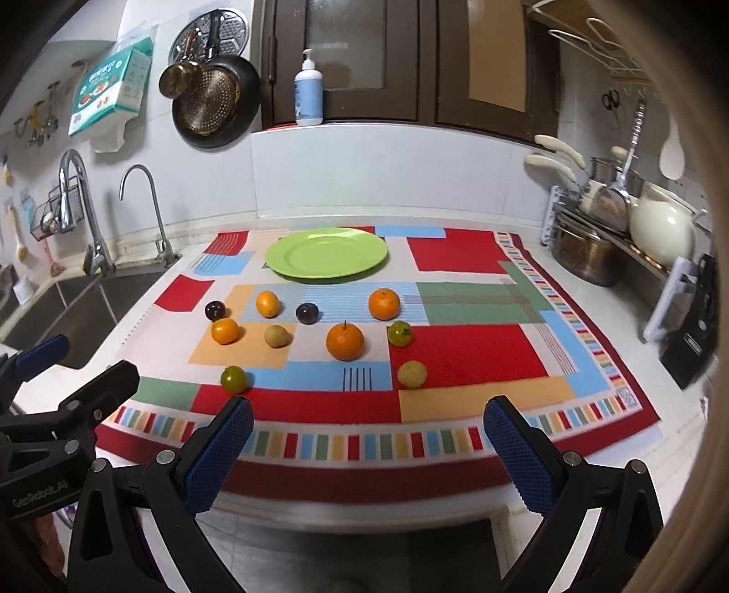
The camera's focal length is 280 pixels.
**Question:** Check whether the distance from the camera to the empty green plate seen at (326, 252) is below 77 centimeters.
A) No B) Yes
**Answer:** B

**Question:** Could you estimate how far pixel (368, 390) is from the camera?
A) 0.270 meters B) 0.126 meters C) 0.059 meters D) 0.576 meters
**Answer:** A

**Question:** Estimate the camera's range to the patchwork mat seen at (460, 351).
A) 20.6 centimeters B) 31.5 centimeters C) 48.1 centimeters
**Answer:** B

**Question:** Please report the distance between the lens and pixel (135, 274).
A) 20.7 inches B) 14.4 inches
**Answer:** A

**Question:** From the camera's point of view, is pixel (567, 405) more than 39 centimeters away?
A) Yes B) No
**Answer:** B

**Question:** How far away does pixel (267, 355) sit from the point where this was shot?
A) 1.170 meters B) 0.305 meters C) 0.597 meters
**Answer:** B

